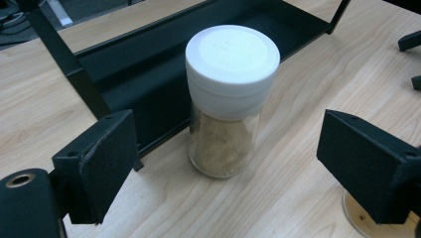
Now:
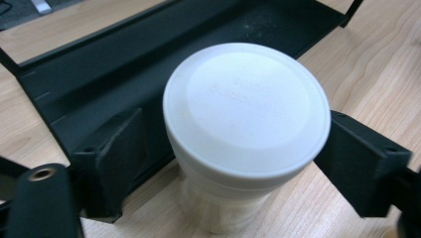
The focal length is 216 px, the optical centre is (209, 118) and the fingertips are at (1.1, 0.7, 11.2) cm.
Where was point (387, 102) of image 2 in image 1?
[362, 92]
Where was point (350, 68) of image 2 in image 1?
[333, 66]
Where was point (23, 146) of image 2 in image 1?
[68, 116]
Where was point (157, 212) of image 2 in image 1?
[170, 165]
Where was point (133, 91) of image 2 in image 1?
[153, 78]
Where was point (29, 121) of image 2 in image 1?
[72, 99]
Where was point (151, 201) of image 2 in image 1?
[166, 158]
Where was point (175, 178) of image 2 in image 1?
[185, 141]
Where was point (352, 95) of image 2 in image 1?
[333, 86]
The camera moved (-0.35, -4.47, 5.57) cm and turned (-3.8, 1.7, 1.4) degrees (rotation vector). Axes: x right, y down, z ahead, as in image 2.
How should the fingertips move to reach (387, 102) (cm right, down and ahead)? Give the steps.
Match in image 1: (362, 92)
Lens distortion: small
Without the rotation = (362, 92) rotated by (3.8, -1.7, -1.4) degrees = (353, 74)
Disparity in x = 353 − 387 = -34 px
Pixels from centre = 353 − 209 = 144 px
Depth = (focal length × move right − pixels from centre × move ahead) / disparity = (216 × (-0.35) − 144 × 5.57) / (-34) = (-75.6 − 802.08) / (-34) = -877.68 / (-34) = 25.8 cm
Right of the camera ≈ 21.6 cm
Down from the camera ≈ -1.9 cm
From the fingertips = (right, down, depth) − fingertips = (21.6, -1.9, 25.8) − (1.1, 0.7, 11.2) = (20.5, -2.6, 14.6) cm
Between the fingers? no
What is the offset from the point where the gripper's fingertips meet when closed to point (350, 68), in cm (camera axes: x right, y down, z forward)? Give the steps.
Match in image 1: (333, 66)
Lens distortion: small
Without the rotation = (333, 66) rotated by (3.8, -1.7, -1.4) degrees = (325, 49)
Disparity in x = 325 − 350 = -25 px
Pixels from centre = 325 − 209 = 116 px
Depth = (focal length × move right − pixels from centre × move ahead) / disparity = (216 × (-0.35) − 116 × 5.57) / (-25) = (-75.6 − 646.12) / (-25) = -721.72 / (-25) = 28.9 cm
Right of the camera ≈ 19.2 cm
Down from the camera ≈ -6.8 cm
From the fingertips = (right, down, depth) − fingertips = (19.2, -6.8, 28.9) − (1.1, 0.7, 11.2) = (18.1, -7.5, 17.7) cm
Between the fingers? no
